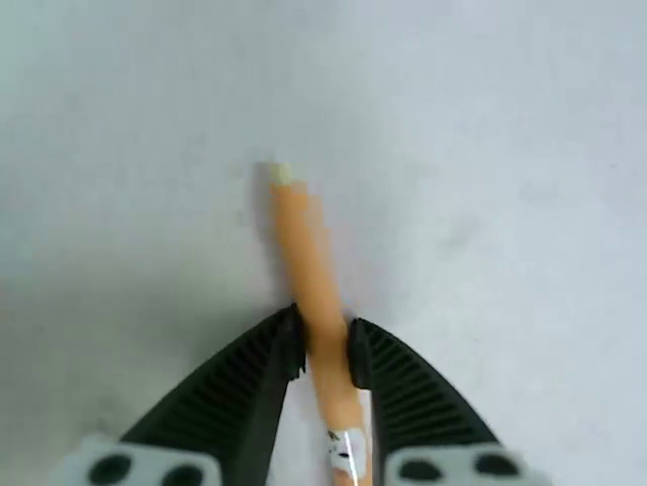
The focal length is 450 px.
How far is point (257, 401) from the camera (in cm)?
9.6
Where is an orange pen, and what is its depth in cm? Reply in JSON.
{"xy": [301, 237], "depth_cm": 11.7}
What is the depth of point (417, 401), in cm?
9.5
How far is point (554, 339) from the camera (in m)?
0.133
